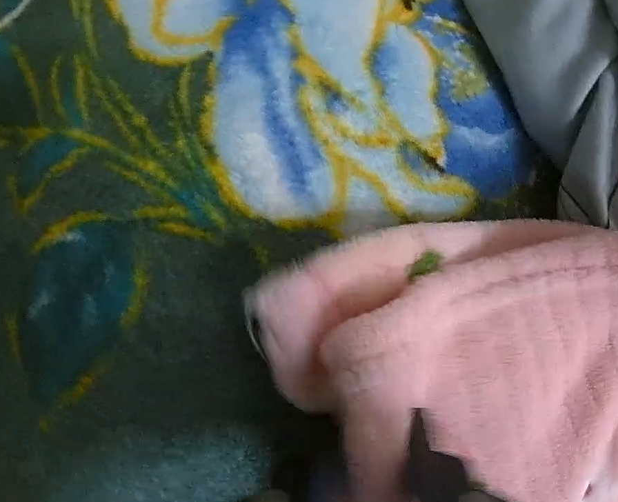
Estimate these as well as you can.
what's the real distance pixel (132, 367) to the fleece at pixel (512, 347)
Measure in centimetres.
The estimated distance from the fleece at pixel (512, 347) to pixel (132, 367) is 11.4 cm.
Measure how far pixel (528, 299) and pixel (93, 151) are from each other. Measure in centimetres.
distance from pixel (528, 299) to pixel (93, 151) is roughly 13.9 cm
